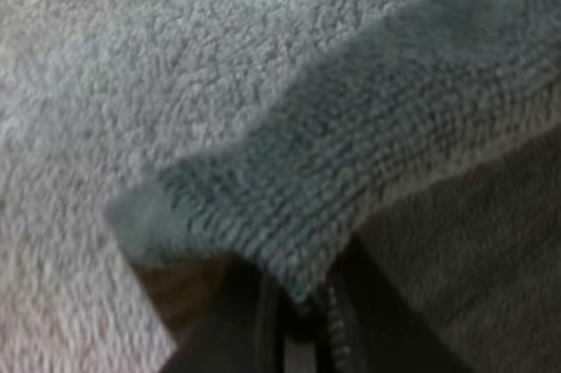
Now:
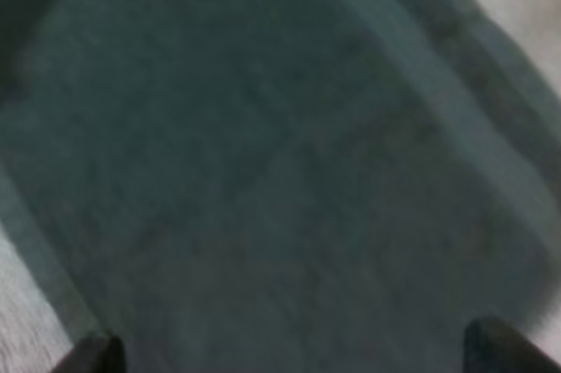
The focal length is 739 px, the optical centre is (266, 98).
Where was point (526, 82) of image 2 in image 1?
out of view
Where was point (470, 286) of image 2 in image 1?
out of view
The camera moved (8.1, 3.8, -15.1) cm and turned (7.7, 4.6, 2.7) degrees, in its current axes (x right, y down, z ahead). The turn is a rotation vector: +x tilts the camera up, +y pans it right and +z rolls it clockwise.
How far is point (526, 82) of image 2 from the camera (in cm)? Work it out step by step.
In image 1: out of view, so can't triangulate
Estimated depth: about 39.5 cm
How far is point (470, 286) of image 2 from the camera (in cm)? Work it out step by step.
In image 1: out of view, so can't triangulate
Estimated depth: about 34.9 cm
